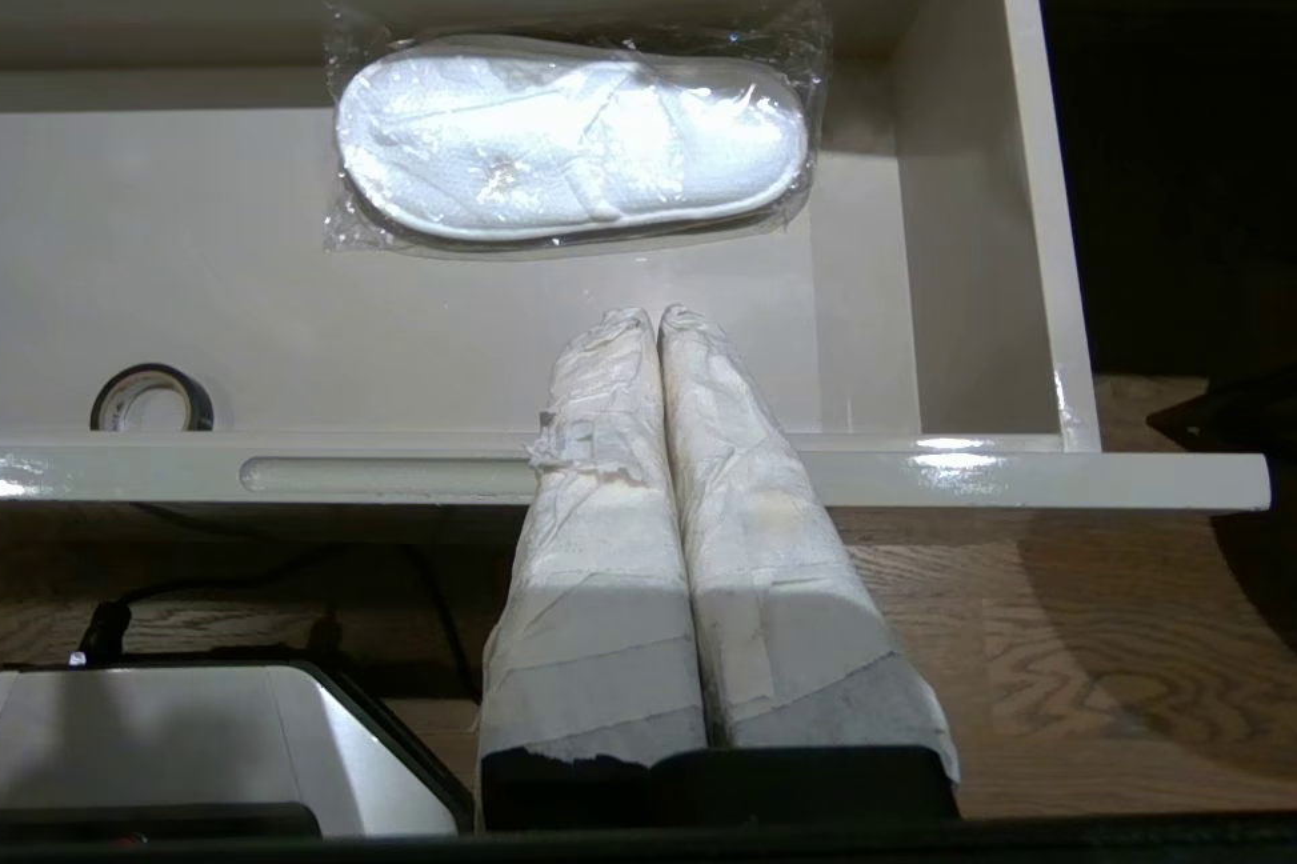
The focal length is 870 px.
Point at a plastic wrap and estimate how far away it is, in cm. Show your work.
Location: (544, 139)
Edges: (337, 134), (819, 125)
Size in pixels = √((819 − 337)² + (134 − 125)²) = 482 px
Real size ≈ 28.4 cm
Distance = focal length × real size / size in pixels = 870 × 28.4 / 482 = 51.3 cm
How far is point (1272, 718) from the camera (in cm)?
83.0
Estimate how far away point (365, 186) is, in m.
0.506
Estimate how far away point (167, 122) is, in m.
0.542
